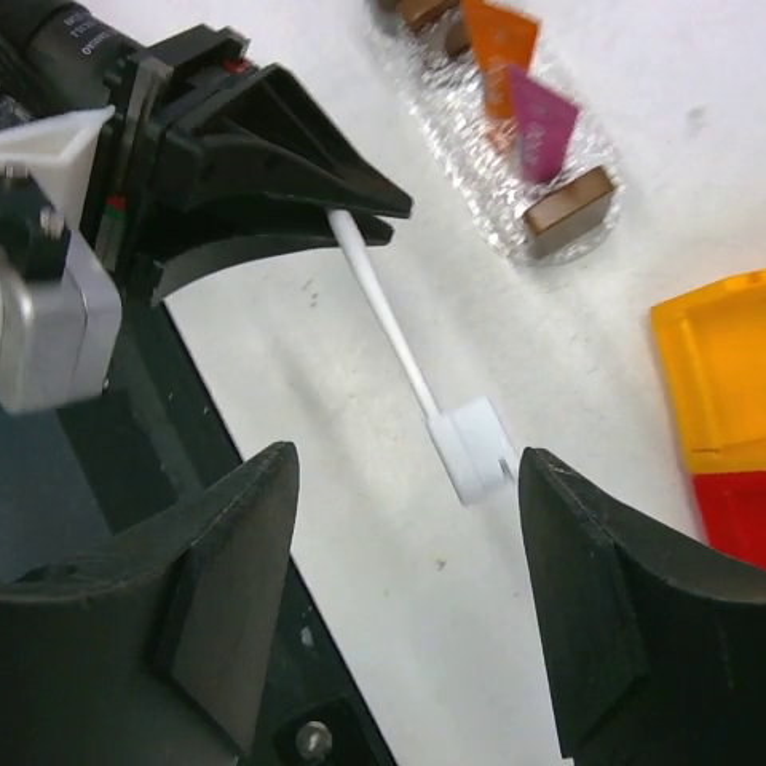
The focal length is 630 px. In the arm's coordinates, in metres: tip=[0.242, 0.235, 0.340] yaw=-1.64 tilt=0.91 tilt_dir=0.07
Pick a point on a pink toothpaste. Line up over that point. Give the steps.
Pink toothpaste: at (546, 118)
Going straight down, the gripper lands at: (433, 447)
Gap right in the picture ≈ 0.038 m
Gap up in the picture ≈ 0.171 m
Picture right, in the arm's axes = (cos(yaw), sin(yaw)) = (cos(-1.64), sin(-1.64)) = (-0.069, -0.998)
Picture up, in the arm's axes = (-sin(yaw), cos(yaw)) = (0.998, -0.069)
Move = gap right * picture right + gap up * picture up = 0.038 * (-0.069, -0.998) + 0.171 * (0.998, -0.069) = (0.168, -0.050) m
Target = tip + move = (0.242, 0.235) + (0.168, -0.050) = (0.410, 0.185) m
Distance to move = sqrt(0.168^2 + (-0.050)^2) = 0.175 m
Lined up before moving (within 0.02 m)? 0.175 >= 0.02, so no
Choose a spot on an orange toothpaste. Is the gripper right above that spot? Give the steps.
Orange toothpaste: at (505, 35)
Going straight down, the gripper lands at: (433, 447)
Gap right in the picture ≈ 0.016 m
Gap up in the picture ≈ 0.216 m
Picture right, in the arm's axes = (cos(yaw), sin(yaw)) = (cos(-1.64), sin(-1.64)) = (-0.069, -0.998)
Picture up, in the arm's axes = (-sin(yaw), cos(yaw)) = (0.998, -0.069)
Move = gap right * picture right + gap up * picture up = 0.016 * (-0.069, -0.998) + 0.216 * (0.998, -0.069) = (0.214, -0.031) m
Target = tip + move = (0.242, 0.235) + (0.214, -0.031) = (0.456, 0.204) m
Distance to move = sqrt(0.214^2 + (-0.031)^2) = 0.216 m
Lined up (within 0.02 m)? 0.216 >= 0.02, so no
